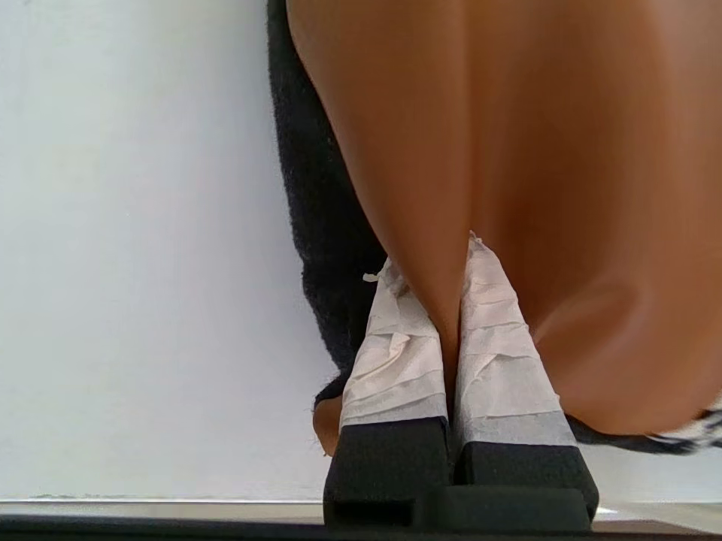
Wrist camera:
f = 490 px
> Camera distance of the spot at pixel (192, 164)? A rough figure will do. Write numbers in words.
One hundred ninety-three millimetres
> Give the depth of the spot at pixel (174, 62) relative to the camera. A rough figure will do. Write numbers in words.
One hundred ninety-four millimetres
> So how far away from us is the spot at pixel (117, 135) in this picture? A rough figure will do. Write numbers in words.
One hundred eighty-nine millimetres
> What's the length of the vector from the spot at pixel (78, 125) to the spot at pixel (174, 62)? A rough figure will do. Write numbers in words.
Forty-two millimetres
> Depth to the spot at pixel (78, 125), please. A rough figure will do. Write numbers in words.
One hundred eighty-six millimetres
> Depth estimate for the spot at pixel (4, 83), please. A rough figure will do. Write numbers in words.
One hundred seventy-eight millimetres
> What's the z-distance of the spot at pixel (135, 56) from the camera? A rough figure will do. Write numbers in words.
One hundred ninety millimetres
